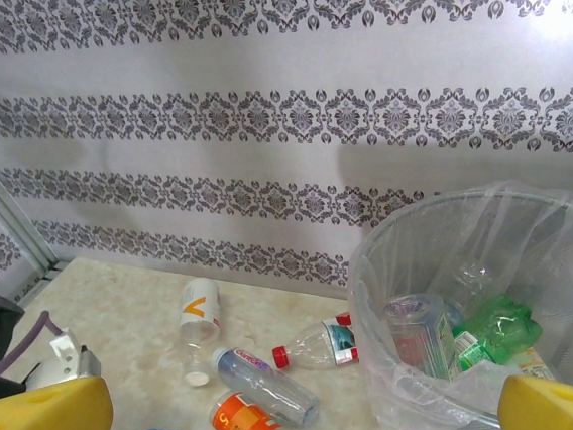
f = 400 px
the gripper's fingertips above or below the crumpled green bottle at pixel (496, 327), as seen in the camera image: below
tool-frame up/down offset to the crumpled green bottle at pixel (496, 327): 182 mm down
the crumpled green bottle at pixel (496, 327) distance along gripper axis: 264 mm
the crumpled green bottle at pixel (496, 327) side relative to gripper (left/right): right
